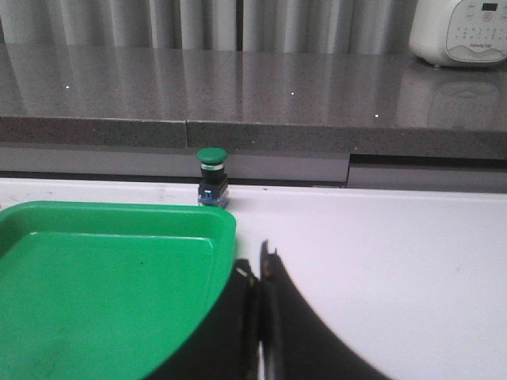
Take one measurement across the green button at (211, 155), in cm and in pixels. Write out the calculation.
True size ≈ 3.6 cm
Endpoints: (196, 155), (226, 155)
Apparent size = 226 - 196 = 30 px
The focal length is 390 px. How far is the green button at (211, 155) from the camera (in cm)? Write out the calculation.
Distance = focal length × true size / apparent size = 390 × 3.6 / 30 = 46.8 cm
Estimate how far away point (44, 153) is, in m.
0.556
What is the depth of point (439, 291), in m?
0.375
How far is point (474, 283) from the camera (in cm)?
38.6
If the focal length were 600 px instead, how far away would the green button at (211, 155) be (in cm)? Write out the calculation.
Distance = focal length × true size / apparent size = 600 × 3.6 / 30 = 72.0 cm
